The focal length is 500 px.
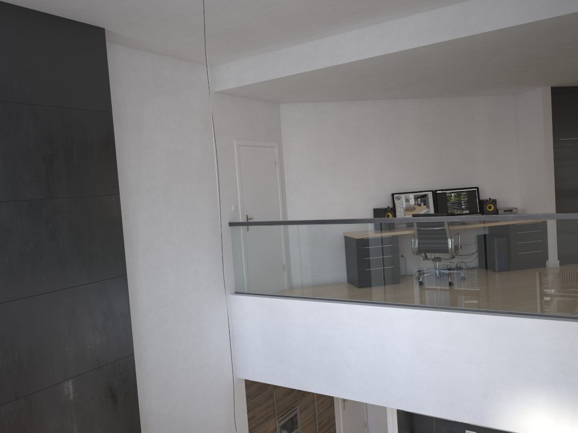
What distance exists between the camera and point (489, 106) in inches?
311

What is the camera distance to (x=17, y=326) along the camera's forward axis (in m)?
3.73

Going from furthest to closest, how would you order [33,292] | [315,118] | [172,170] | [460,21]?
[315,118] > [172,170] > [460,21] > [33,292]

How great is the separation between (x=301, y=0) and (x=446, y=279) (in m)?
2.86

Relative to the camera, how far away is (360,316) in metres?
5.24

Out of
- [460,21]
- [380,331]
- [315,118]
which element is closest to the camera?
[460,21]

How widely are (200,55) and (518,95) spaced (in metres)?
5.20

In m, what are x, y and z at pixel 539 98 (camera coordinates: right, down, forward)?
(3.73, -1.76, 7.47)

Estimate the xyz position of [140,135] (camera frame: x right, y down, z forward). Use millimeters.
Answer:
(-1522, -835, 5124)

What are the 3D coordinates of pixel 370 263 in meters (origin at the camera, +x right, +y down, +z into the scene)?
(0.85, 0.49, 5.24)

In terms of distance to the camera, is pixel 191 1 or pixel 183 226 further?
pixel 183 226

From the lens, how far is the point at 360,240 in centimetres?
528

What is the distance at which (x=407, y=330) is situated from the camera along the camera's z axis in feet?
16.3

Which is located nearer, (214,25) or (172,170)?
(214,25)

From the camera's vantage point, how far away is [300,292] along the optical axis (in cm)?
576

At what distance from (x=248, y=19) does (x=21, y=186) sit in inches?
92.9

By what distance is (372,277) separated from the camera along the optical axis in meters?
5.24

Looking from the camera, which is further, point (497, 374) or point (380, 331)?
point (380, 331)

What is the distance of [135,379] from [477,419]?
319 centimetres

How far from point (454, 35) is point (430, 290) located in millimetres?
2392

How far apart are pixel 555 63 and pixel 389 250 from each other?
3.08m

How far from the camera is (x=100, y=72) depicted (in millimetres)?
4380

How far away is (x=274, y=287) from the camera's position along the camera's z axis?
5958 mm
